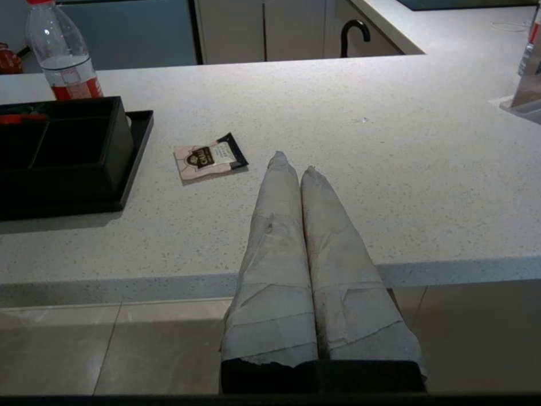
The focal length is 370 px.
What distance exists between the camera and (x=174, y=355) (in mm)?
1264

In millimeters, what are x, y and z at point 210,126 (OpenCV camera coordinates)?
(-96, -123, 594)

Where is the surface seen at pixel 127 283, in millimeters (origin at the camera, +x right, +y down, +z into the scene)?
(-141, 79, 360)

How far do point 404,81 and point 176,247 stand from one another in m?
0.562

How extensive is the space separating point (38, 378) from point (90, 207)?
112.5 cm

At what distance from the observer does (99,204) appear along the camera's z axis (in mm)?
427

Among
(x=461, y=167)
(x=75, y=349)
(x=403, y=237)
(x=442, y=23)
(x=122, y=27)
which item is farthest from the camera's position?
(x=122, y=27)

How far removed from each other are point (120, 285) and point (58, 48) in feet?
1.077

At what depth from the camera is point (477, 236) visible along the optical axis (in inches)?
15.69

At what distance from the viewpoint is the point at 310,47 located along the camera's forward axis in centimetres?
210.0

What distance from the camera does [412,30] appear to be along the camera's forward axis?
99.7cm

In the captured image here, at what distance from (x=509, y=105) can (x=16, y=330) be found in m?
1.656

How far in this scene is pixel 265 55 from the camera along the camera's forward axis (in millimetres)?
2112

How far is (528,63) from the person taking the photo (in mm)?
568

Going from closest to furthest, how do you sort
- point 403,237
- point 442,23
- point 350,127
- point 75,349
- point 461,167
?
point 403,237 → point 461,167 → point 350,127 → point 442,23 → point 75,349

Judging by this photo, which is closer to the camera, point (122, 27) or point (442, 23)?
point (442, 23)

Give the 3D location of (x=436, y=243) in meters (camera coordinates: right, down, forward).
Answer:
(0.175, 0.043, 0.390)

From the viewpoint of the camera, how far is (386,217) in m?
0.421

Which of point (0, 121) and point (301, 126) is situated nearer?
point (0, 121)

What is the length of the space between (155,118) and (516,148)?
1.827ft

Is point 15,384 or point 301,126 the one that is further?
point 15,384

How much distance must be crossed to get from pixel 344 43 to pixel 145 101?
2.494 feet

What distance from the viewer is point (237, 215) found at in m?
0.427
